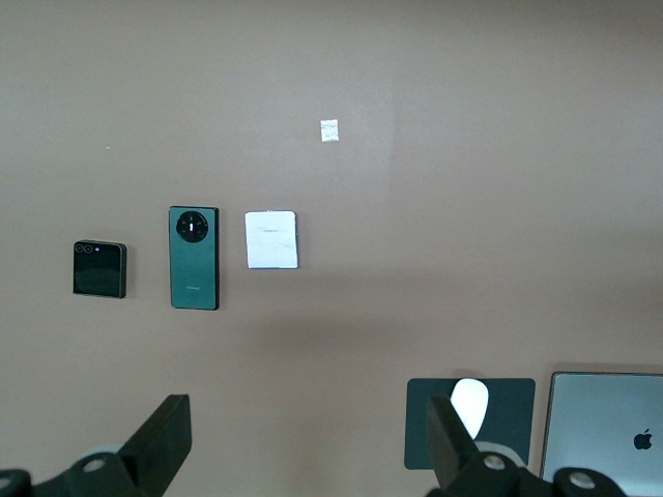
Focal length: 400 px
1. the depth at the white mouse at pixel (471, 398)?
(a) 63.7 centimetres (b) 135.9 centimetres (c) 29.8 centimetres (d) 14.0 centimetres
a
2. The shut silver laptop at pixel (606, 436) is how far from the camera?
(a) 65.4 centimetres (b) 114.9 centimetres
a
3. Depth-wise, which is further back, the surface at (202, 475) or the small pale scrap at pixel (329, 128)?
(a) the surface at (202, 475) (b) the small pale scrap at pixel (329, 128)
a
4. What's the camera's distance to the surface at (46, 407)?
(a) 108.0 centimetres (b) 64.9 centimetres
b
5. Distance of the white mouse at pixel (471, 398) relative to the surface at (63, 170)?
(a) 204.0 centimetres (b) 71.4 centimetres (c) 344.8 centimetres (d) 120.7 centimetres
b
6. Give the 3D distance separating the shut silver laptop at pixel (606, 436) and the surface at (202, 475).
(a) 67.3 centimetres (b) 155.8 centimetres (c) 102.4 centimetres (d) 236.9 centimetres
a
